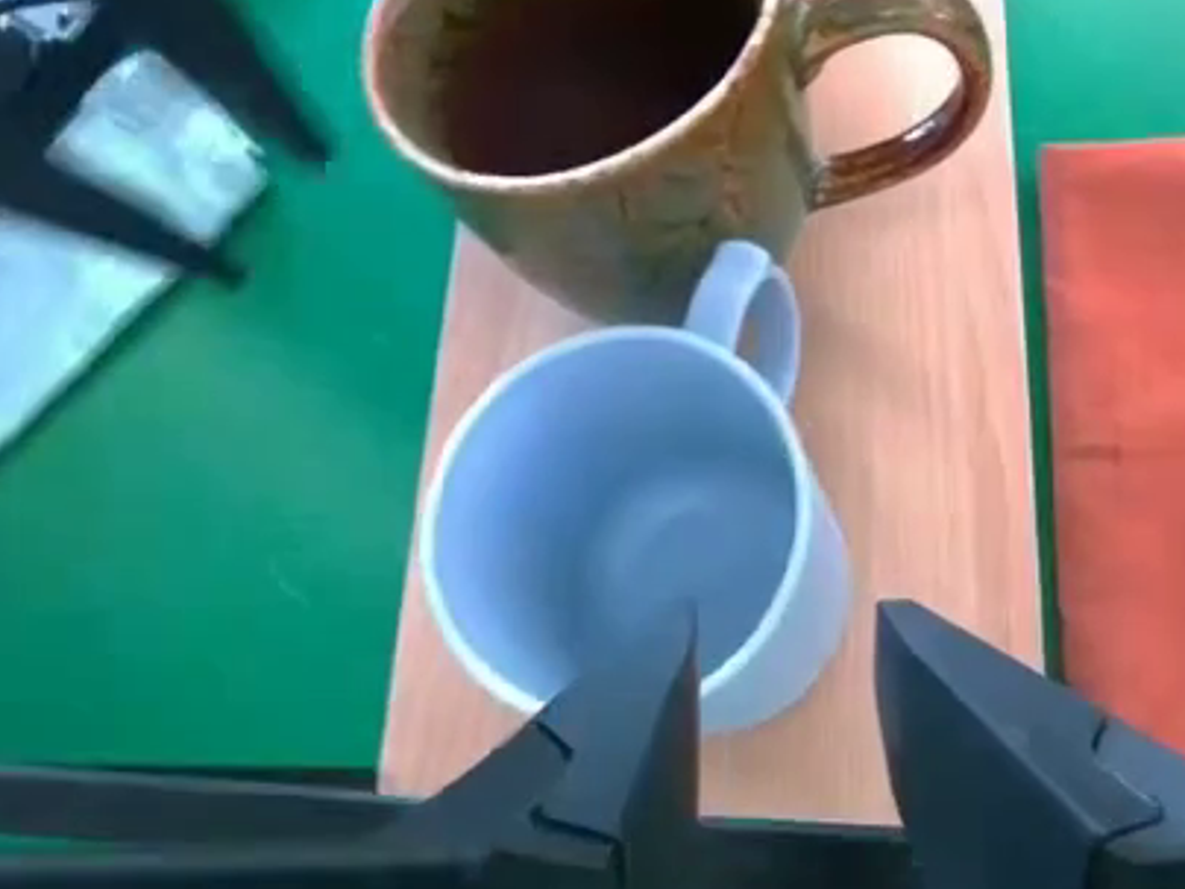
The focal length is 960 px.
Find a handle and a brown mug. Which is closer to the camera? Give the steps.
Handle: pixel (746, 297), depth ≈ 22.3 cm
Brown mug: pixel (591, 77), depth ≈ 26.9 cm
Depths: 22.3 < 26.9
Closer: handle
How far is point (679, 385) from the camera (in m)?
0.22
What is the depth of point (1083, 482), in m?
0.30
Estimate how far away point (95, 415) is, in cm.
42.2
